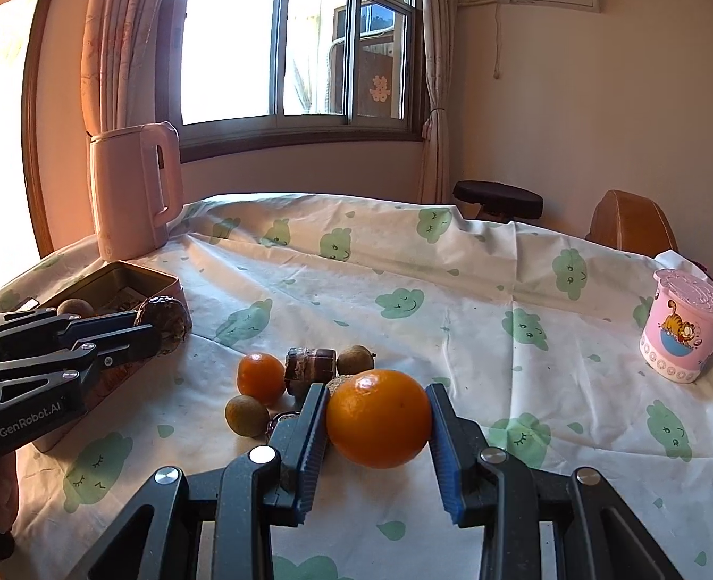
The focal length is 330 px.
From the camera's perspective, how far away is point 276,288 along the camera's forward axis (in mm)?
341

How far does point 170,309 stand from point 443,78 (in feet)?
7.917

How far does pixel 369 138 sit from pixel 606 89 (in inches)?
67.18

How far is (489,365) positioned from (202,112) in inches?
57.28

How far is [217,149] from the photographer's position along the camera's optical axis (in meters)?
1.186

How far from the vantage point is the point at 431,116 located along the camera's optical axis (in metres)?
2.053

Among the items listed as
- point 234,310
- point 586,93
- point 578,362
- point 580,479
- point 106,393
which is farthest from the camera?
point 586,93

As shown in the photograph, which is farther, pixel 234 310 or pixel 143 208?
pixel 143 208

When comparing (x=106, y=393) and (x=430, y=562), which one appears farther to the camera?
(x=106, y=393)

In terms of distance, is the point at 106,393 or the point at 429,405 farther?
the point at 106,393

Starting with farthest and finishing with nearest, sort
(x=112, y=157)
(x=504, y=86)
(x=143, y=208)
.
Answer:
(x=504, y=86) > (x=143, y=208) > (x=112, y=157)

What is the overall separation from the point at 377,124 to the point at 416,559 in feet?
7.138

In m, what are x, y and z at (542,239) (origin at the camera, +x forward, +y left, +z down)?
(0.345, -0.222, -0.064)

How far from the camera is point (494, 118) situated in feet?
6.736

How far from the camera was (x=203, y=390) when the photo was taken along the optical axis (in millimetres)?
210

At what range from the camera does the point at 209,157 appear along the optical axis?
117.3cm

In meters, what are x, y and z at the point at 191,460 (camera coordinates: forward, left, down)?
(0.157, 0.100, 0.099)

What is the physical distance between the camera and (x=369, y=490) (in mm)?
149

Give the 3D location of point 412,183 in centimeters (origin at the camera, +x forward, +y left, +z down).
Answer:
(226.9, -39.8, -77.9)

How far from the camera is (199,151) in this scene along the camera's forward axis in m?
1.129

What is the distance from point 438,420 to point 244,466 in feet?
0.186

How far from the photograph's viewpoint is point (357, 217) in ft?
1.374

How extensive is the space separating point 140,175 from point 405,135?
1986mm
